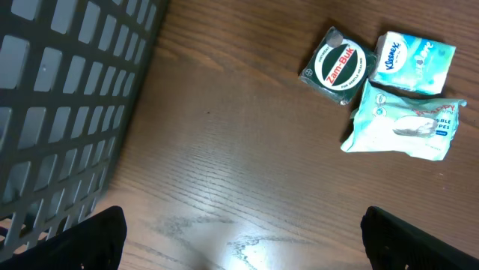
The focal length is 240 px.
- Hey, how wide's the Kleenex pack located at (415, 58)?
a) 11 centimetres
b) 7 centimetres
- b
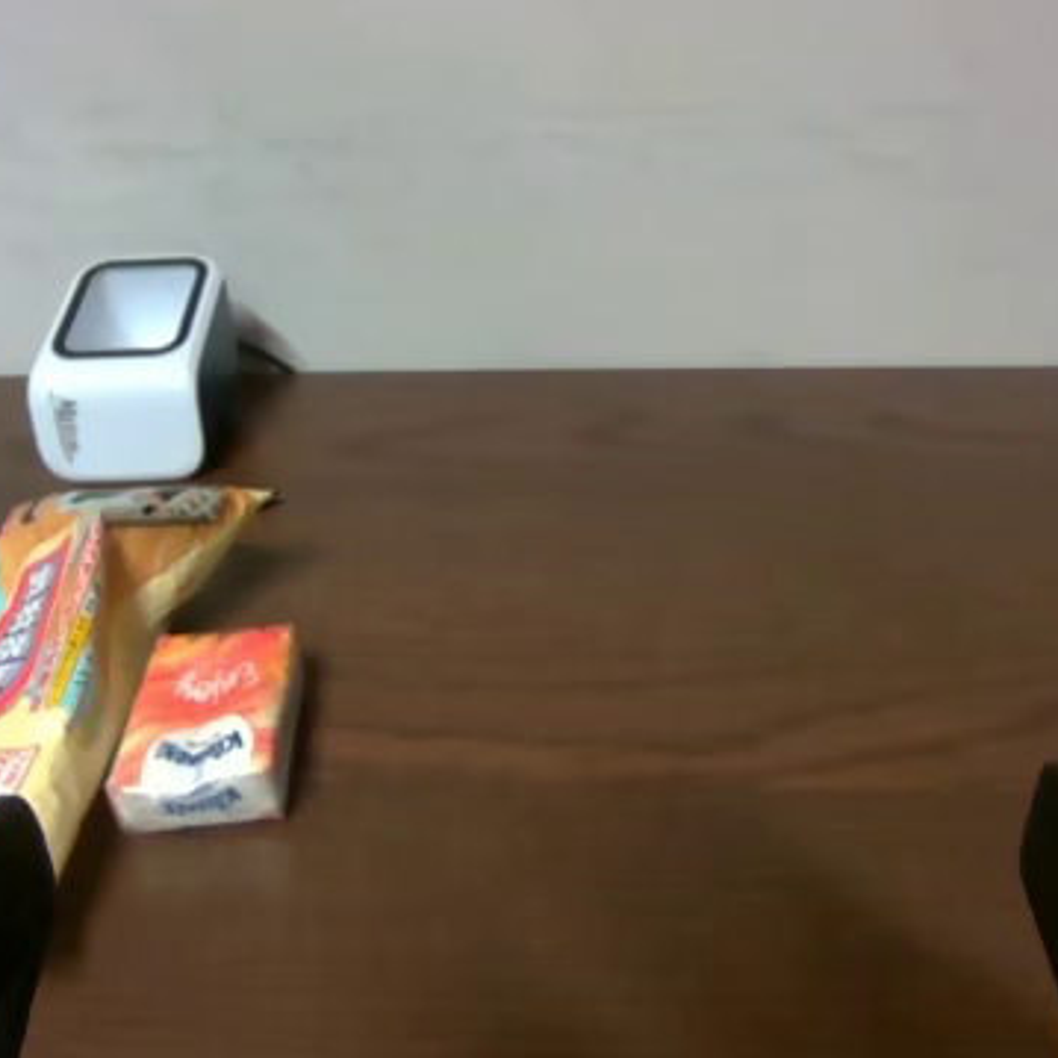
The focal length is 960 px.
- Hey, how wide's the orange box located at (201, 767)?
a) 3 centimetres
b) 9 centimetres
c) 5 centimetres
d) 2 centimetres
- c
